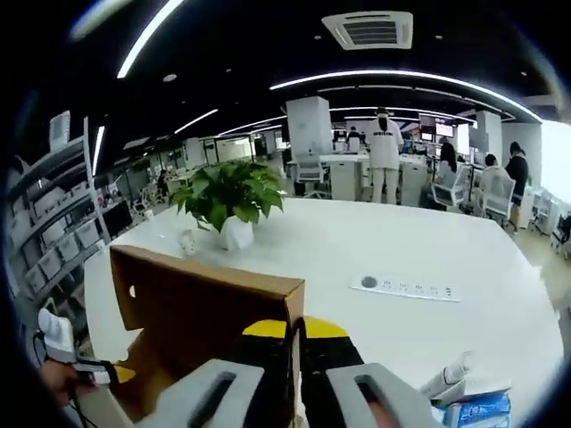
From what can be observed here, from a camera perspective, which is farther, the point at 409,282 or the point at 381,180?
the point at 381,180

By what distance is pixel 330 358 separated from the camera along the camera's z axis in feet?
0.22

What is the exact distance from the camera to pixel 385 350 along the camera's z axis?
254mm

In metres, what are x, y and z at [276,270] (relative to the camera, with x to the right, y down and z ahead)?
(-0.053, 0.113, 0.513)

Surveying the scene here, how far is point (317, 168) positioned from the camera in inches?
122.75

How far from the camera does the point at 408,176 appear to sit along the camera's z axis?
2.45m

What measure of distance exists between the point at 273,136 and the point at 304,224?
542.1 cm

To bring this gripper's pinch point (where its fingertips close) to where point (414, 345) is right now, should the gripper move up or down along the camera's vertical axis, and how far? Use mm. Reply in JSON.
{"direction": "down", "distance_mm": 155}

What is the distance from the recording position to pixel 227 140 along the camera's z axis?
484.7cm

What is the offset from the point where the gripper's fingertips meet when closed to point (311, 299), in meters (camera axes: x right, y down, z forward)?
(0.025, 0.101, 0.276)

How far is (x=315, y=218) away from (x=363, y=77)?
4591mm

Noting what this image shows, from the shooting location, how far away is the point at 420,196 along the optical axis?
7.922 ft

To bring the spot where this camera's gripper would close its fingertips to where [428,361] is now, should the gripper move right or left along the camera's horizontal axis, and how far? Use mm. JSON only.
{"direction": "right", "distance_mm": 219}

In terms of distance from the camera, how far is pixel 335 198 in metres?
3.15

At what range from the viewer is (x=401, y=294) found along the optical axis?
365 millimetres

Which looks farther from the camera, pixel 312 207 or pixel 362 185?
pixel 362 185

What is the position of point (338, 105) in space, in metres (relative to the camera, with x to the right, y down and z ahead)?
(1.338, -3.859, 4.833)

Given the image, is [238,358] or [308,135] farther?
[308,135]

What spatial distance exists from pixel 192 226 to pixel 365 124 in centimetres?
583.1

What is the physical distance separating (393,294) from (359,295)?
0.274 feet

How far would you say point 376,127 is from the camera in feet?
6.91

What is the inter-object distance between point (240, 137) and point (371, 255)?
222.00 inches

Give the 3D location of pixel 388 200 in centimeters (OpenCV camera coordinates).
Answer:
(138.8, -44.2, 255.3)

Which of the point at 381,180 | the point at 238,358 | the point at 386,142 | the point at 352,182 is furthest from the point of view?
the point at 352,182

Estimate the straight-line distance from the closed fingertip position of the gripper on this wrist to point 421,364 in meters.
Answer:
0.28

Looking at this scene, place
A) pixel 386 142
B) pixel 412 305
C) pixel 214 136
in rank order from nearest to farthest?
pixel 412 305 → pixel 386 142 → pixel 214 136

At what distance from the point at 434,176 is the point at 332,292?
2.56 metres
